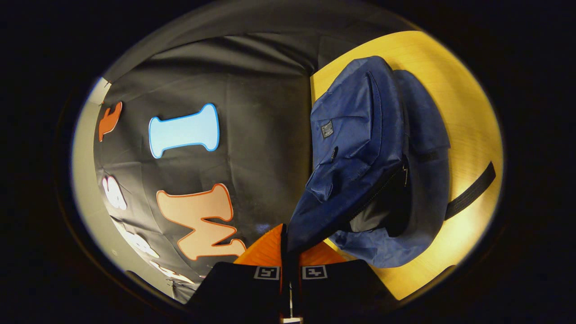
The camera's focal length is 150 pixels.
distance from camera to point (294, 170): 52.4 centimeters
farther item, point (286, 83) vs point (195, 104): Point (286, 83)
range point (236, 144) to point (286, 83): 31.6 centimeters
lens-to-point (381, 147) distance: 15.8 centimeters
